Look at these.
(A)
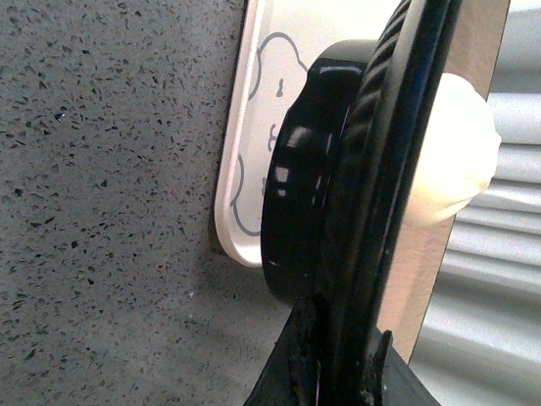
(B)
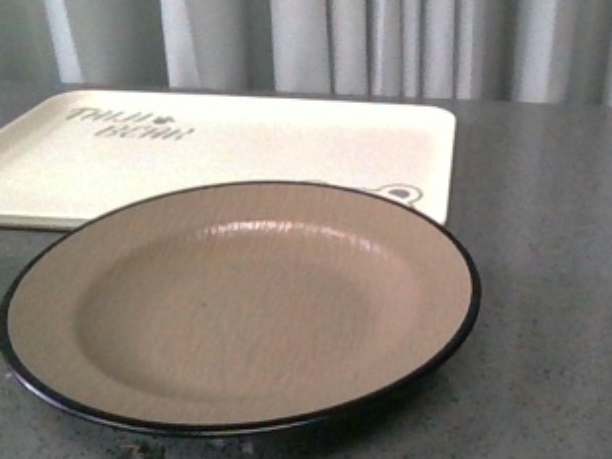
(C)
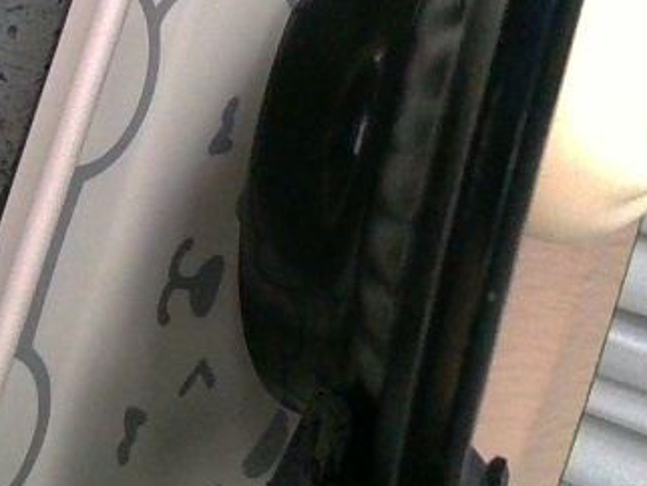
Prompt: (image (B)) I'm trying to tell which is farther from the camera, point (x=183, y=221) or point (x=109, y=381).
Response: Checking point (x=183, y=221) against point (x=109, y=381), the farther from the camera turns out to be point (x=183, y=221).

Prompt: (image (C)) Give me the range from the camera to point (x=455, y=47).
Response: The camera depth at point (x=455, y=47) is 75 millimetres.

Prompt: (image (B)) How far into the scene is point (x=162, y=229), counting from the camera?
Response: The camera depth at point (x=162, y=229) is 457 millimetres.

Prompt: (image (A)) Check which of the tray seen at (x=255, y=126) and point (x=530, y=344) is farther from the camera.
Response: Comparing point (x=530, y=344) and the tray seen at (x=255, y=126), the more distant object is point (x=530, y=344).

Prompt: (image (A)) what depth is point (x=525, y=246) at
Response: The camera is separated from point (x=525, y=246) by 382 millimetres.

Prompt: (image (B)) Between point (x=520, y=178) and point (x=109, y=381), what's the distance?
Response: The 3D distance between point (x=520, y=178) and point (x=109, y=381) comes to 383 millimetres.

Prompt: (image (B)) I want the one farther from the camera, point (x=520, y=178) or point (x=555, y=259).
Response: Measured from the camera, the farther of point (x=520, y=178) and point (x=555, y=259) is point (x=520, y=178).

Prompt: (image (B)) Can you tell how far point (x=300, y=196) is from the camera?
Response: The camera is separated from point (x=300, y=196) by 473 millimetres.

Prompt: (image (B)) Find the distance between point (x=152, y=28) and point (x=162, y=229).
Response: A straight line from point (x=152, y=28) to point (x=162, y=229) would be 467 millimetres long.

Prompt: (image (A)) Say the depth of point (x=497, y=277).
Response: Point (x=497, y=277) appears at a camera distance of 398 millimetres.

